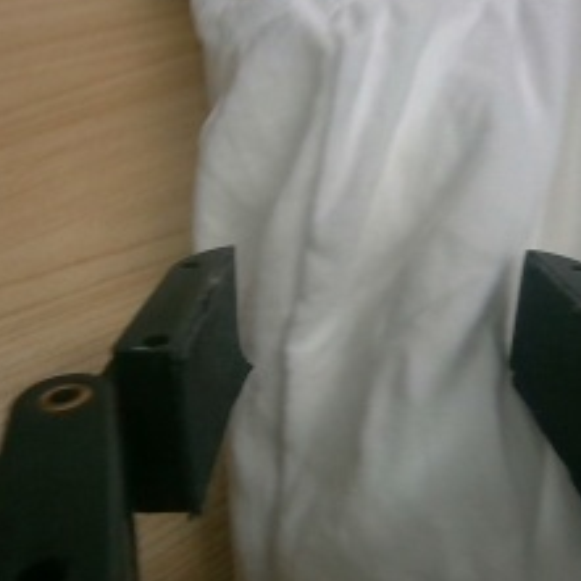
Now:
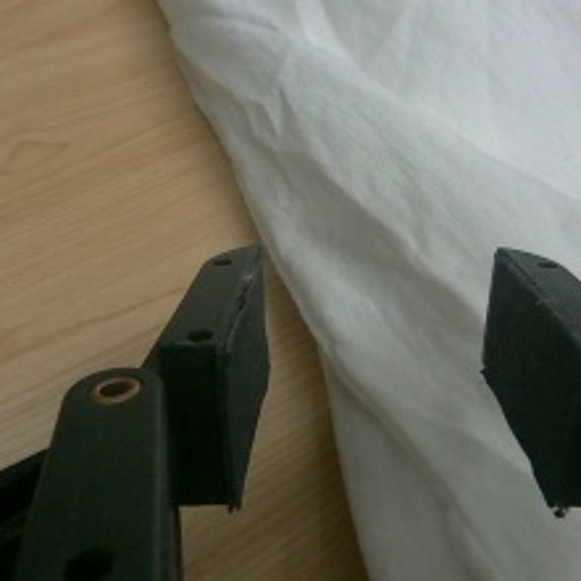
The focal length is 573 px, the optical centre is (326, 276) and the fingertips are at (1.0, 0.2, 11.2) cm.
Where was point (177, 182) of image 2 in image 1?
[49, 162]
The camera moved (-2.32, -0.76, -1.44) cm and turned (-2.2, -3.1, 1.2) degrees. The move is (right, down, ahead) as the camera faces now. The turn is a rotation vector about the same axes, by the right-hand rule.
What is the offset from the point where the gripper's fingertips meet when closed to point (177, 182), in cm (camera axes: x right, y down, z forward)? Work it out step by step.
In image 1: (49, 162)
Lens distortion: small
With the camera's turn undone = (49, 162) rotated by (2.2, 3.1, -1.2) degrees = (82, 147)
Parallax in x = 82 - 177 = -95 px
Pixels from centre = 82 - 326 = -244 px
Depth = (focal length * move right - pixels from centre * move ahead) / parallax = (573 * (-2.32) - (-244) * (-1.44)) / (-95) = (-1329.36 - 351.36) / (-95) = -1680.72 / (-95) = 17.7 cm
Right of the camera = (x - centre x) * depth / focal length = (177 - 326) * 17.7 / 573 = -4.6 cm
Down from the camera = (y - centre y) * depth / focal length = (182 - 276) * 17.7 / 573 = -2.9 cm
From the fingertips = (right, down, depth) - fingertips = (-4.6, -2.9, 17.7) - (1.0, 0.2, 11.2) = (-5.6, -3.1, 6.5) cm
If I closed now, would that point be between the fingertips? no
